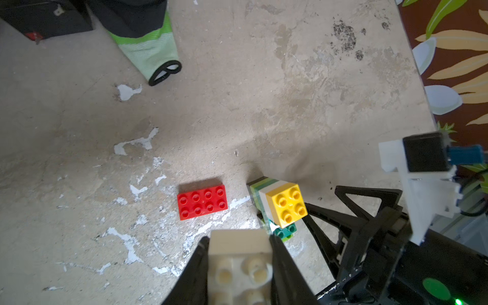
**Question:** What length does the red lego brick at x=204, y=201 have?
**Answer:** 6.3 cm

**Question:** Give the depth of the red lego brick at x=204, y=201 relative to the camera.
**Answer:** 22.9 cm

